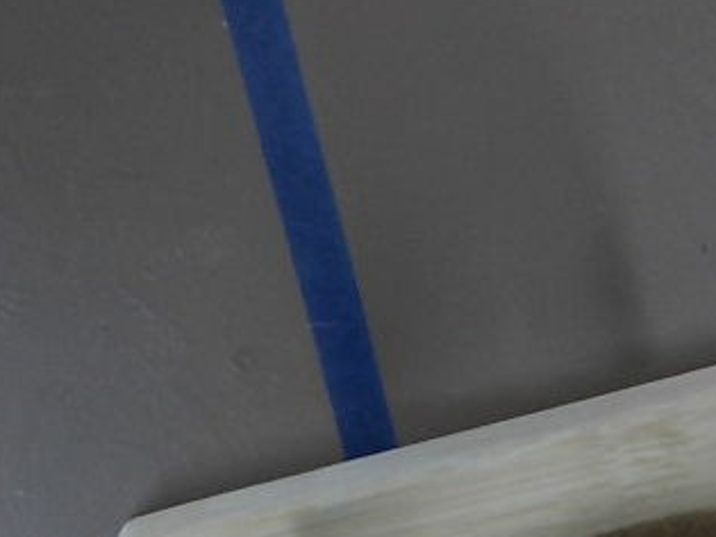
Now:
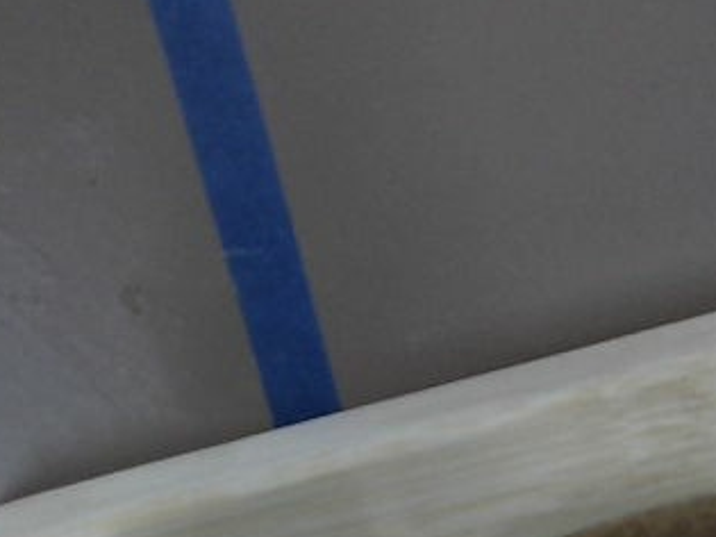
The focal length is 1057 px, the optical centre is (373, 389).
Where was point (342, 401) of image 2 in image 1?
[397, 440]
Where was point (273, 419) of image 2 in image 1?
[345, 453]
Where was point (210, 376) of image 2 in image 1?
[297, 419]
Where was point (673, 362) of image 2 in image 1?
[653, 409]
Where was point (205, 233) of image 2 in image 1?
[297, 310]
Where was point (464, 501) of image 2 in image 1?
[493, 515]
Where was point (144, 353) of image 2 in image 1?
[248, 401]
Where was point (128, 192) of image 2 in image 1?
[241, 280]
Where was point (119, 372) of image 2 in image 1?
[229, 415]
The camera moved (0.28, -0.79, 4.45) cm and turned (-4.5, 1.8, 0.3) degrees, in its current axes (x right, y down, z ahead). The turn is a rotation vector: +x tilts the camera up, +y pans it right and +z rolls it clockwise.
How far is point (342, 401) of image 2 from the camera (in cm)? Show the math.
In image 1: (397, 440)
Lens distortion: small
Without the rotation = (397, 440) rotated by (4.5, -1.8, -0.3) degrees = (364, 357)
Shift in y = 357 − 401 = -44 px
Pixels from centre = 357 − 389 = -32 px
Depth = (focal length × move down − pixels from centre × move ahead) ÷ shift = (1057 × (-0.79) − (-32) × 4.45) ÷ (-44) = (-835.03 − (-142.4)) ÷ (-44) = -692.63 ÷ (-44) = 15.7 cm
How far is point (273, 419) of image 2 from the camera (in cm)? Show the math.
In image 1: (345, 453)
Lens distortion: small
Without the rotation = (345, 453) rotated by (4.5, -1.8, -0.3) degrees = (312, 370)
Shift in y = 370 − 419 = -49 px
Pixels from centre = 370 − 389 = -19 px
Depth = (focal length × move down − pixels from centre × move ahead) ÷ shift = (1057 × (-0.79) − (-19) × 4.45) ÷ (-49) = (-835.03 − (-84.55)) ÷ (-49) = -750.48 ÷ (-49) = 15.3 cm
